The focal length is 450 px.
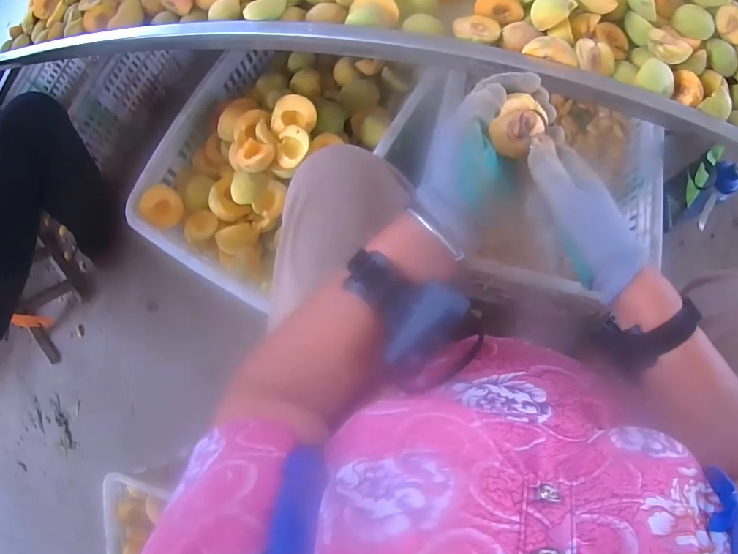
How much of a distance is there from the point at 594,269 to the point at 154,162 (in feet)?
2.168

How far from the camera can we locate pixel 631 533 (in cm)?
17.0

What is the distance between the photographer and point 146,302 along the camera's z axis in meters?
0.926

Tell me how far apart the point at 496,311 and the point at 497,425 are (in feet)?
1.897

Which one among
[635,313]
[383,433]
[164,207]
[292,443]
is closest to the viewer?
[383,433]

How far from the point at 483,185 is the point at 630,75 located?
0.285 meters

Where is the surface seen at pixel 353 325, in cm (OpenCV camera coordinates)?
(-1.2, 3.5, 32.5)

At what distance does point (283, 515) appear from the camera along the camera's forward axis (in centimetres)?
19.3

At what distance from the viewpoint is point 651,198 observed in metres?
0.558

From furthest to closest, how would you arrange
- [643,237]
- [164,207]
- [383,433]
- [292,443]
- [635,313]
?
[164,207] → [643,237] → [635,313] → [292,443] → [383,433]

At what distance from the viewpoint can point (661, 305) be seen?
286 millimetres

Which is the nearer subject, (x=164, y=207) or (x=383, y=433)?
(x=383, y=433)

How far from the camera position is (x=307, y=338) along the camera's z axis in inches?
12.80

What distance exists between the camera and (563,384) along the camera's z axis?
316 millimetres

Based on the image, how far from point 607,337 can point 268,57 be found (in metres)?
0.740

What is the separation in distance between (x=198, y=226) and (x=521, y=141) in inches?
20.97

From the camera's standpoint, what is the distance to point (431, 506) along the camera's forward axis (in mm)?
186

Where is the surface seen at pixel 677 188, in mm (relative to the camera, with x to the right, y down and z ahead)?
(541, -167, 654)

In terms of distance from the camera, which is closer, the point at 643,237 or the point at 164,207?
the point at 643,237

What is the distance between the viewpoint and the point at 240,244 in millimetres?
645

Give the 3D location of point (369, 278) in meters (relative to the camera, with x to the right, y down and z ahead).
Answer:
(0.000, 0.001, 0.335)

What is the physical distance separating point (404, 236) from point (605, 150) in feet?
1.722
